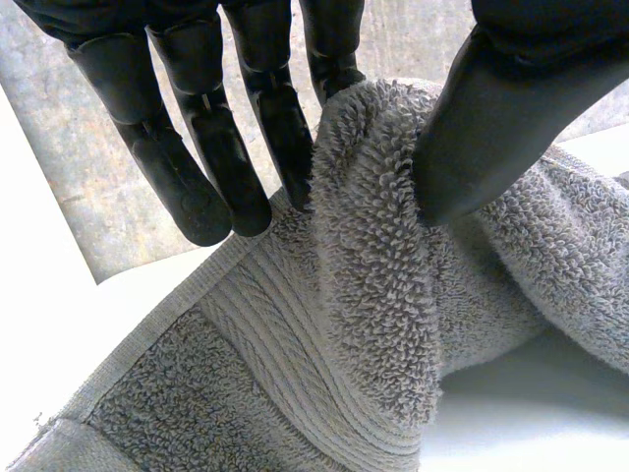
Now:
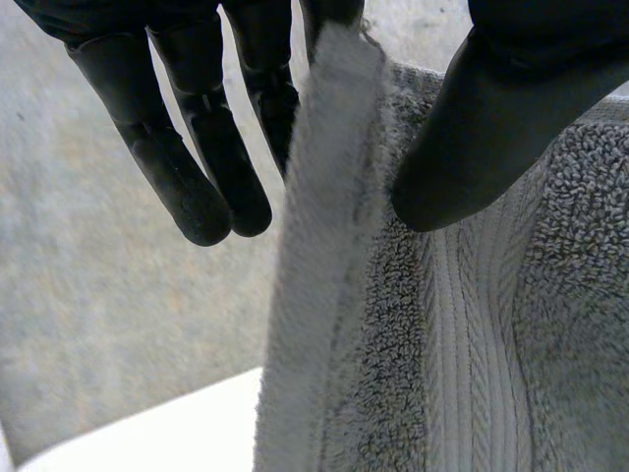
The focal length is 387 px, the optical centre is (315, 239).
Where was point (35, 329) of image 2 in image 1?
[94, 171]
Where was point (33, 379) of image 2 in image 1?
[99, 215]
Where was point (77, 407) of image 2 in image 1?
[138, 242]
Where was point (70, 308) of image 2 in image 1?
[121, 152]
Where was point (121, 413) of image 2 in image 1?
[176, 250]
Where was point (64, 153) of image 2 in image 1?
out of view
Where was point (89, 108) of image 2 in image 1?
out of view
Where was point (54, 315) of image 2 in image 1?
[108, 158]
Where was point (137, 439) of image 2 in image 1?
[188, 270]
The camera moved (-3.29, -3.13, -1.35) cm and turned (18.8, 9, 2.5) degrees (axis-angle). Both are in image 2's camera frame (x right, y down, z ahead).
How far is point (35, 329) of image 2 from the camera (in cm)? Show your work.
Same point in image 1: (94, 171)
Lens distortion: small
Without the rotation = (94, 171) rotated by (-18.8, -9, -2.5) degrees = (4, 311)
Parallax in x = 4 − 35 = -31 px
Pixels from centre = 4 − 315 = -311 px
Depth = (focal length × move right − pixels from centre × move ahead) / parallax = (387 × (-3.29) − (-311) × (-1.35)) / (-31) = (-1273.23 − 419.85) / (-31) = -1693.08 / (-31) = 54.6 cm
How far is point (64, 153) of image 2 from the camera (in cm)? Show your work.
Same point in image 1: out of view, so can't triangulate
Depth ≈ 56.7 cm
